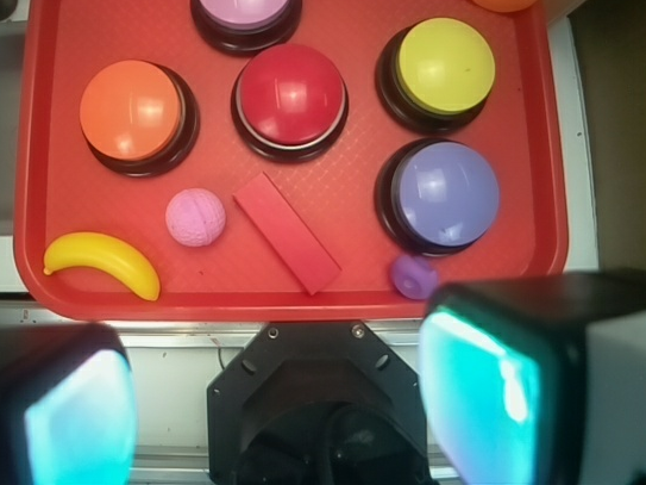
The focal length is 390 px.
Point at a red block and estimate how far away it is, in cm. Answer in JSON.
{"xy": [286, 232], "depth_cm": 28.1}
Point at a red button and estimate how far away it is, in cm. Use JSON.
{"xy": [290, 99], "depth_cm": 26.5}
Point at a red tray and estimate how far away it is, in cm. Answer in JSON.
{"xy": [52, 56], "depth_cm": 30.5}
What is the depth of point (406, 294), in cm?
27.9
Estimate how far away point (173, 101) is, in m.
0.27
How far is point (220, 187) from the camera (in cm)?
29.8
